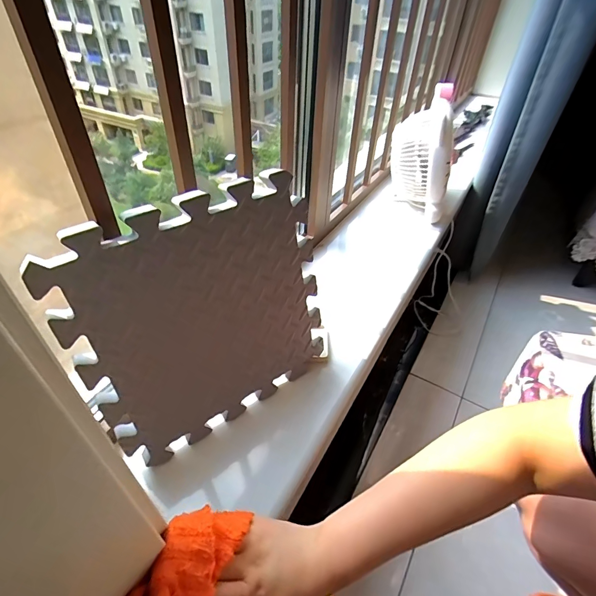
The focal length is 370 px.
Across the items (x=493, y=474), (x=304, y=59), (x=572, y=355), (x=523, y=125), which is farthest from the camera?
(x=523, y=125)

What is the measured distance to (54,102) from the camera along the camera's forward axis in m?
0.284

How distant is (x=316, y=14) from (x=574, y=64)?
2.504 feet

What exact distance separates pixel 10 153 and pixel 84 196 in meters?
0.532

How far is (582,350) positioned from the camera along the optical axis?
74.4 cm

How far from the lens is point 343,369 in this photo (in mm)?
1140

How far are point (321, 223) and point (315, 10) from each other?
0.390 meters

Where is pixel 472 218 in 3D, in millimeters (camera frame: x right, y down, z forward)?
(595, -272, 1257)

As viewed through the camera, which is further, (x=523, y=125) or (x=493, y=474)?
(x=523, y=125)

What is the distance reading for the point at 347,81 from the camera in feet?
2.962

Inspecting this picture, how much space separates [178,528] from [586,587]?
46.0 cm

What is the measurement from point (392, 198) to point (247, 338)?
0.784 meters

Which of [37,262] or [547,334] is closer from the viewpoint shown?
[37,262]

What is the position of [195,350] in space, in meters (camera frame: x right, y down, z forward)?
(-0.125, 0.064, 0.448)

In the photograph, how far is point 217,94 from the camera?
48.8 cm

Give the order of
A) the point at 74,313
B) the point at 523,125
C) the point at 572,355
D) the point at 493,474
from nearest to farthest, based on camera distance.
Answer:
the point at 493,474 < the point at 74,313 < the point at 572,355 < the point at 523,125

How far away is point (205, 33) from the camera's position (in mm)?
440

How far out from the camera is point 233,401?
0.510 m

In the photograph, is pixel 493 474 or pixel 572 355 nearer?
pixel 493 474

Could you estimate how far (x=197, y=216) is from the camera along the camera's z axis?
0.387 m

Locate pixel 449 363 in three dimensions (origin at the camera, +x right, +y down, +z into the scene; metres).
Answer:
(0.441, 0.190, 1.072)

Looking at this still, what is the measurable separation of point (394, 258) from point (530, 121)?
1.795 feet

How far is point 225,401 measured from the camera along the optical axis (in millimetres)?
501
